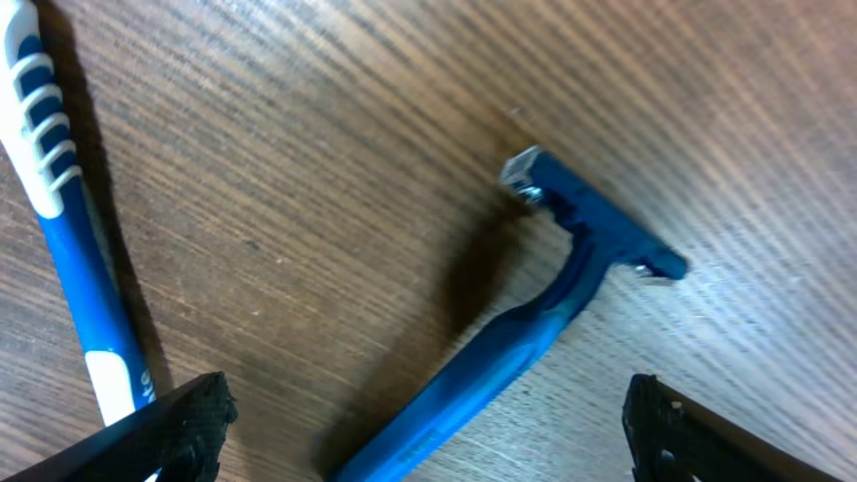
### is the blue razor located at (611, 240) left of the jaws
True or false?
false

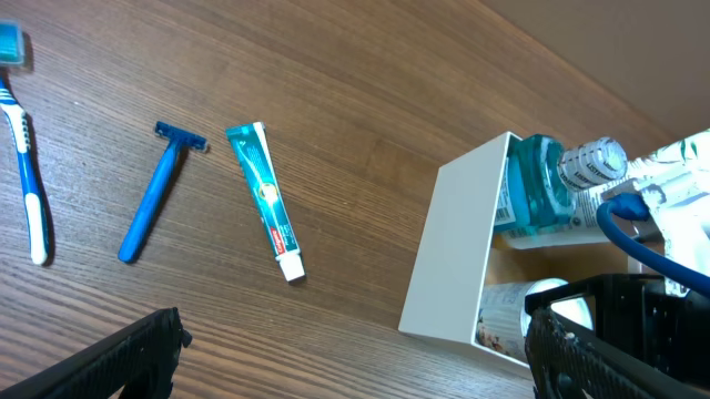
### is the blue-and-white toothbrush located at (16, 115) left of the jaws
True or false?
true

